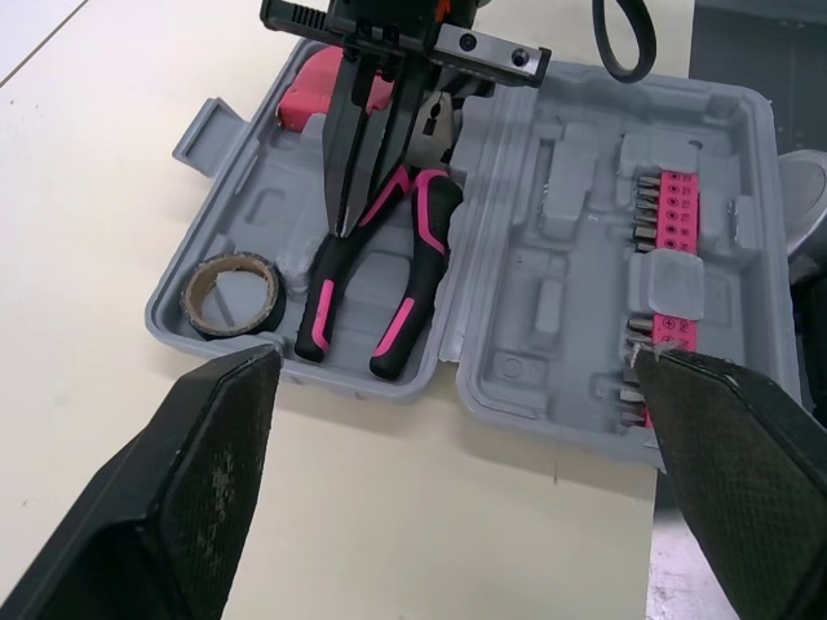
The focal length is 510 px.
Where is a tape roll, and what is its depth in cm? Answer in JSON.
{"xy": [202, 284], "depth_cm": 22.0}
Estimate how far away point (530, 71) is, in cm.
17.5
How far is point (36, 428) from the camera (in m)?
0.216
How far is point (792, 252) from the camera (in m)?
0.311
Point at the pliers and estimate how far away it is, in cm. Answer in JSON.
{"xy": [434, 199], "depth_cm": 22.7}
